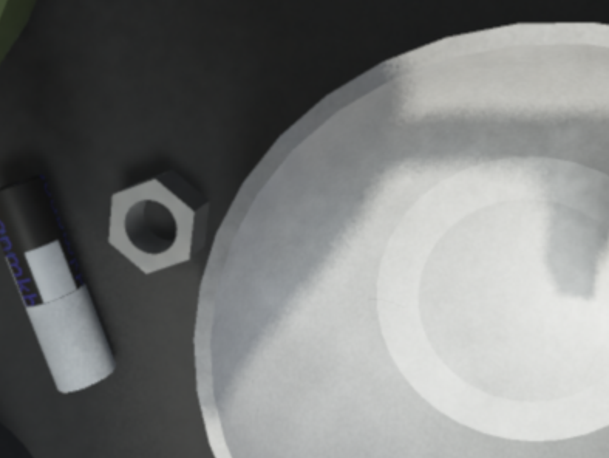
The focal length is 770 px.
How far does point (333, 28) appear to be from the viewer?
0.528 feet

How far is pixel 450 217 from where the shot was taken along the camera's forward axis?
0.532ft

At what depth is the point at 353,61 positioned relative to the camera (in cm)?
16.2

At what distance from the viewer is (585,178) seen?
6.04 inches

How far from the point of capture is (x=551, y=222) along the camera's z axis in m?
0.16

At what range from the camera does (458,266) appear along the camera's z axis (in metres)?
0.17

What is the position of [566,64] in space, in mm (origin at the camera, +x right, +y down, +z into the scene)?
(43, -27, 126)

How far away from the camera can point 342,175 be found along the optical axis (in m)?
0.15

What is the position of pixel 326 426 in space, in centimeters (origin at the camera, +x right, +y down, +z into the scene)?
(0.5, 4.1, 16.5)

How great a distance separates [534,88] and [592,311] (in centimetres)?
5.2

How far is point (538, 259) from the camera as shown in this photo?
16.1 cm
